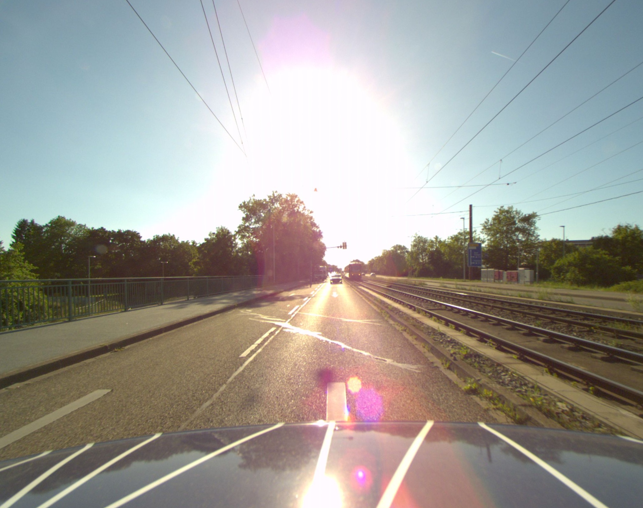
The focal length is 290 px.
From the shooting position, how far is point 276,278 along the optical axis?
46807 mm

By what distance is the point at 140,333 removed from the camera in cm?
802

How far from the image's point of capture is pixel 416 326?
798 cm

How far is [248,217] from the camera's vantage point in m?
44.2

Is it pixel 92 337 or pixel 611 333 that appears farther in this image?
pixel 92 337

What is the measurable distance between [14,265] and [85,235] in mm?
58365

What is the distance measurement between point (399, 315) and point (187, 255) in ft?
255

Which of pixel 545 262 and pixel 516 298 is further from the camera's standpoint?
pixel 545 262

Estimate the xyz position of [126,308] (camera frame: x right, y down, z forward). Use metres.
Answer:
(-7.83, 2.23, 11.87)

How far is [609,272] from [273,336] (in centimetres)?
2772

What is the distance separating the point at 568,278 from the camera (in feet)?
76.7

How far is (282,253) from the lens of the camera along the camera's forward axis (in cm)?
4903

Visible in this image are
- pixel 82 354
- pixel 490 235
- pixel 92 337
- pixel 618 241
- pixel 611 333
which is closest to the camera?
pixel 82 354

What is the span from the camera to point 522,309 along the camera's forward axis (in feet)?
38.5

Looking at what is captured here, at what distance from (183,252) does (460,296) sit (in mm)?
72709

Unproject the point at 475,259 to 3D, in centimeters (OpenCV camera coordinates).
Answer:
(2217, 87, 4089)

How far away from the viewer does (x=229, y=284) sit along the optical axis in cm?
2311

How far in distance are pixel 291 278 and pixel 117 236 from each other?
153 feet

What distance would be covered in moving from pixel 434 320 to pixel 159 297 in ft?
40.6

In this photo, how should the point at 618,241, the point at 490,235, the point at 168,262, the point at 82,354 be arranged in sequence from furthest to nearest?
1. the point at 168,262
2. the point at 490,235
3. the point at 618,241
4. the point at 82,354

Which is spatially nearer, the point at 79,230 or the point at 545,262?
the point at 545,262

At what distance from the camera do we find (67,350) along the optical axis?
6.32 m

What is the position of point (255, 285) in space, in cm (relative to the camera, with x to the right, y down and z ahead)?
(-679, 337, 3029)
